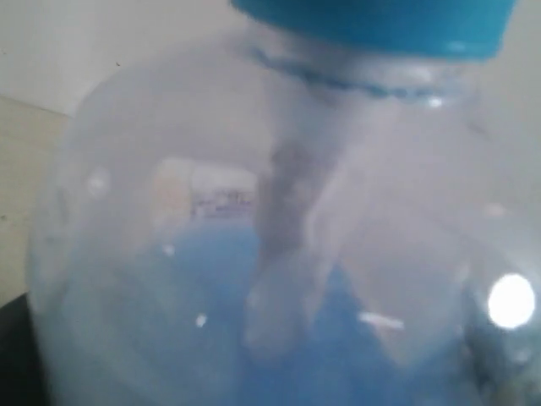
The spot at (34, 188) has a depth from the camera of 32.0 cm.
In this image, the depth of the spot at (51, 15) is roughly 36.9 cm.
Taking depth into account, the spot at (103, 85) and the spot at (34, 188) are 12.4 cm apart.
